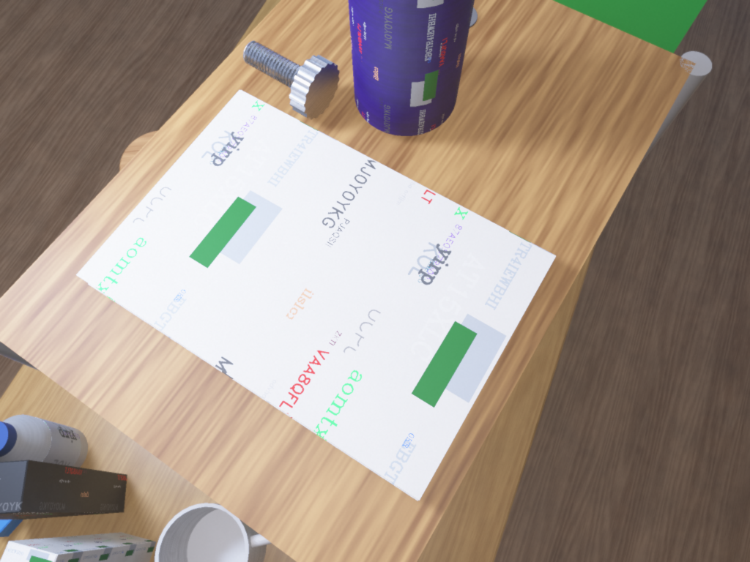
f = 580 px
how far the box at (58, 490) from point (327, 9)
roughly 43.1 cm
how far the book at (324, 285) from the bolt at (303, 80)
roughly 13.0 cm
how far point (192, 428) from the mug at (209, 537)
roughly 31.8 cm
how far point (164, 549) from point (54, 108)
roughly 138.5 cm
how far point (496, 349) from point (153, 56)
roughly 157.2 cm
